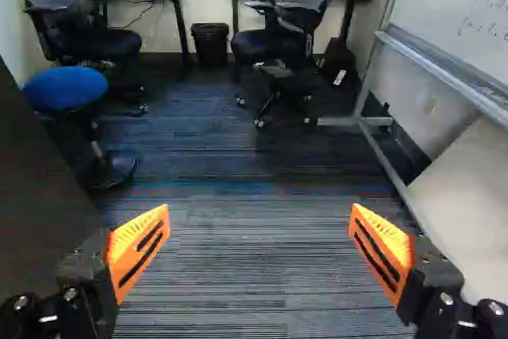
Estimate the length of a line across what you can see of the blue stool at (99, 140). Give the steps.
Physical size ≈ 59.8 cm
Opposite edges: (52, 69), (126, 179)
Size in pixels = √((126 − 52)² + (179 − 69)²) = 133 px
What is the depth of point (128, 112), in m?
1.922
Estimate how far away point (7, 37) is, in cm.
184.4
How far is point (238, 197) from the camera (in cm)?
129.1
